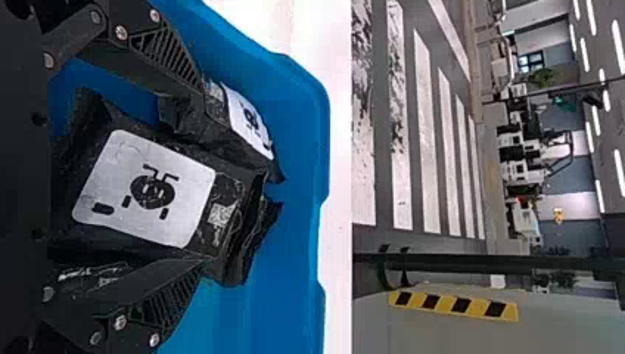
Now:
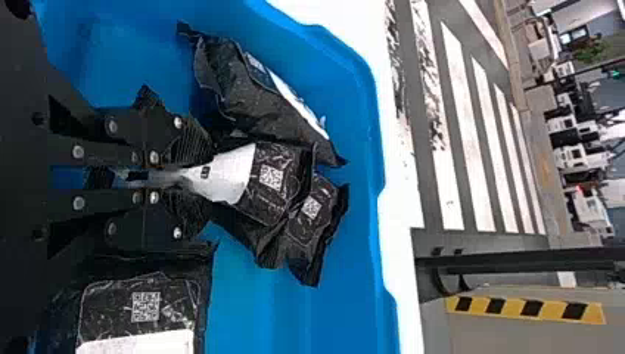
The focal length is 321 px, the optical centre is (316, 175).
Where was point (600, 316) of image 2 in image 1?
[515, 315]
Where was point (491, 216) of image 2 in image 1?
[438, 219]
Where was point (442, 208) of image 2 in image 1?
[395, 208]
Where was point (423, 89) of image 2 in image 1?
[390, 93]
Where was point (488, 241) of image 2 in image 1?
[432, 241]
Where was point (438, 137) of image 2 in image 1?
[398, 141]
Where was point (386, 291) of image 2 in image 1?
[319, 288]
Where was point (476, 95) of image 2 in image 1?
[438, 103]
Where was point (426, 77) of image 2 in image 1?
[394, 82]
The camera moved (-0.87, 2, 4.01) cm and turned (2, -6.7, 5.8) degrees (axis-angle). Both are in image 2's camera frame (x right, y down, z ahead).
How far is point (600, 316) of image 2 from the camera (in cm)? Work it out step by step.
In image 1: (515, 315)
Lens distortion: small
Corrected for the turn = (515, 315) rotated by (-2, 6.7, -5.8) degrees = (591, 317)
Shift in x = 591 − 600 = -9 px, too small to triangulate
Depth by eye ≈ 159.3 cm
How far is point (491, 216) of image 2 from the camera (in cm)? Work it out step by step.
In image 1: (438, 219)
Lens distortion: small
Corrected for the turn = (438, 219) rotated by (-2, 6.7, -5.8) degrees = (489, 218)
Shift in x = 489 − 491 = -2 px, too small to triangulate
Depth by eye ≈ 322.3 cm
